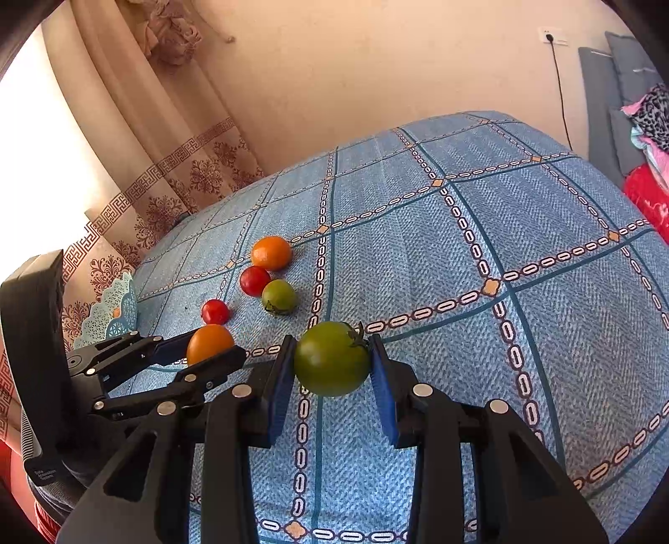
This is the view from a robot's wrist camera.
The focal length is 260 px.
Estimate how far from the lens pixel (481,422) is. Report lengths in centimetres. 6 centimetres
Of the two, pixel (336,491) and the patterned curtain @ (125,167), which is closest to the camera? pixel (336,491)
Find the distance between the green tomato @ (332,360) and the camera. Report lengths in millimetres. 100 millimetres
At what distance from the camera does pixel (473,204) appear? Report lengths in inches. 7 inches
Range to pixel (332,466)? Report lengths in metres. 0.11 metres
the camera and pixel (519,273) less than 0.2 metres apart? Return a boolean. true
